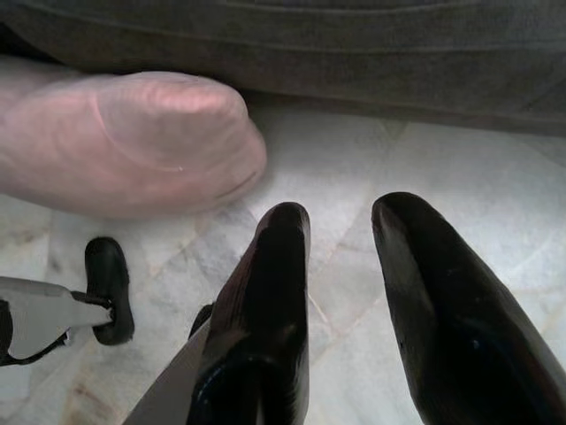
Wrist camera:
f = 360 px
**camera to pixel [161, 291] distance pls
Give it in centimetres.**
~65.1 cm

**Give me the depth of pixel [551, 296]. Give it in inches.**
~25.2 in

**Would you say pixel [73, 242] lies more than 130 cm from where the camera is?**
no

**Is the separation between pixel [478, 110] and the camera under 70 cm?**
yes

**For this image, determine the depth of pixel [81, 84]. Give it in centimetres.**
~35.2 cm

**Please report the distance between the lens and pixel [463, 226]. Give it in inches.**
~25.4 in

